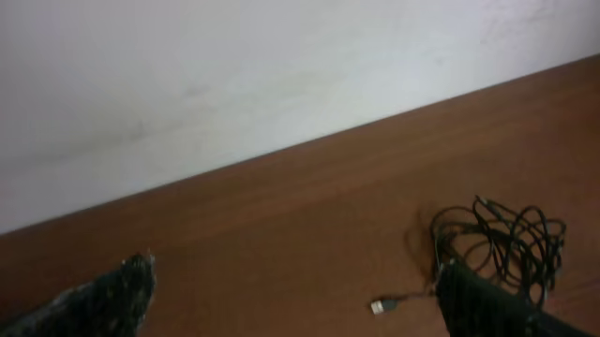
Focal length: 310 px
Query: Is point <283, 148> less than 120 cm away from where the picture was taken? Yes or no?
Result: Yes.
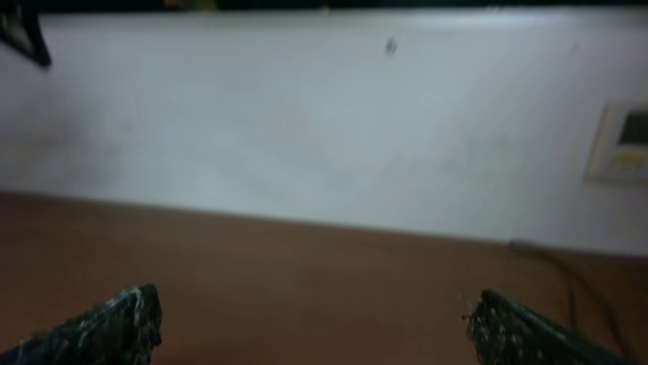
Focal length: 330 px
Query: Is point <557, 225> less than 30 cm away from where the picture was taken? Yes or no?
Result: No.
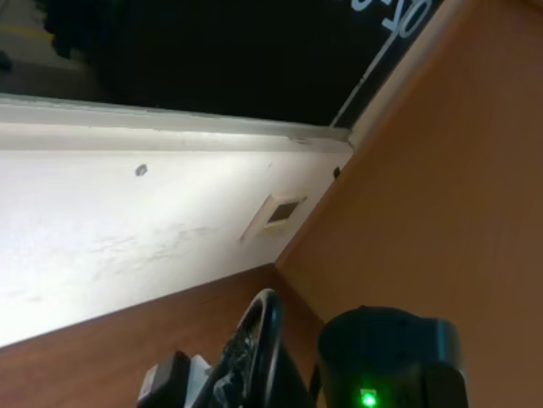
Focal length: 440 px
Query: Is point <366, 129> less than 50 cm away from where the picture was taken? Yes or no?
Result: No.
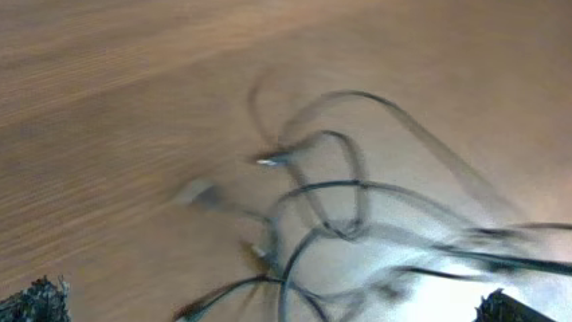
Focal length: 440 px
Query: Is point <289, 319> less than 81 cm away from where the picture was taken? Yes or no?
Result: Yes.
